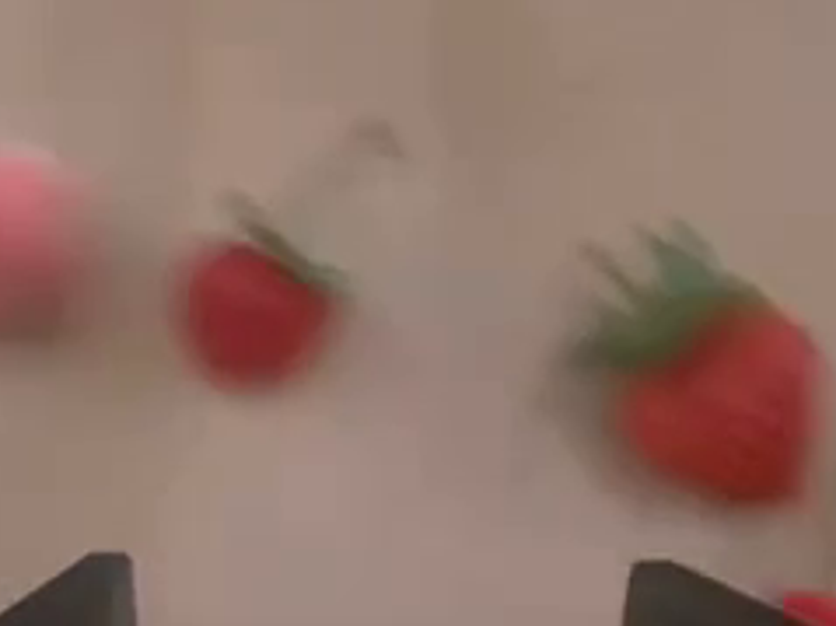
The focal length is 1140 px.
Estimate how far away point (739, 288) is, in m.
0.184
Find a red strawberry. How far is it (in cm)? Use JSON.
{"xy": [711, 358], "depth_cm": 17.8}
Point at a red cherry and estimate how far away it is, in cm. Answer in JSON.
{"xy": [253, 309], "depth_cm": 18.7}
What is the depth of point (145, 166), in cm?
21.2
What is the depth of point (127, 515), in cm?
19.7
